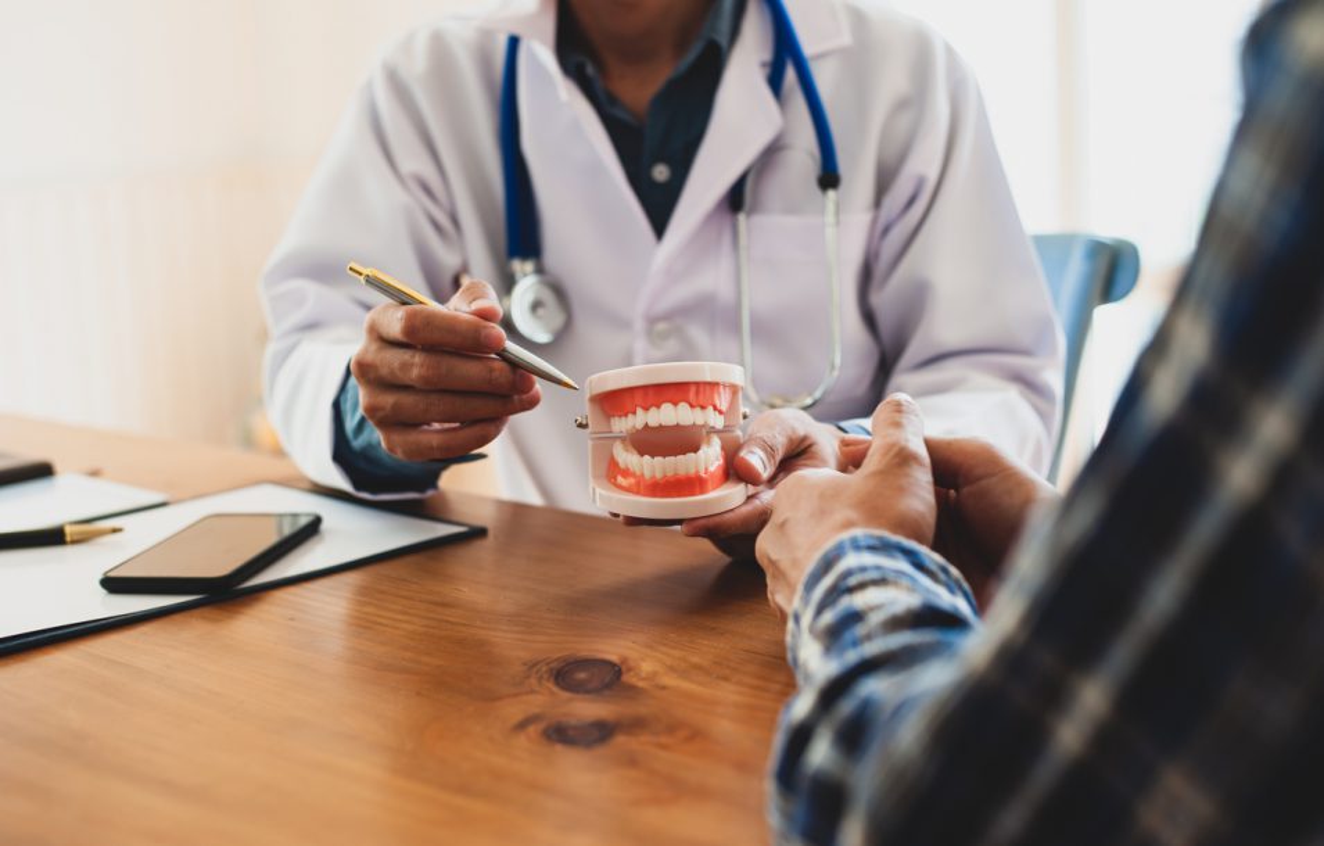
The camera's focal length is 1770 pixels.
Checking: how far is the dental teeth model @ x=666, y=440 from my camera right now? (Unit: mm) 965
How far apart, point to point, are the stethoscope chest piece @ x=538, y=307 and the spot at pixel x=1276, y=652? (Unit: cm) 85.5
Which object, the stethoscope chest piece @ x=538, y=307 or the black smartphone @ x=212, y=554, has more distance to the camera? stethoscope chest piece
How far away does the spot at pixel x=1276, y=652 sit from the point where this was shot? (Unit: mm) 568
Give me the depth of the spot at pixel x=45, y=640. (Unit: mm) 896
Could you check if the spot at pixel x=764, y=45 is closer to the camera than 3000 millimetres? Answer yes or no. Yes.
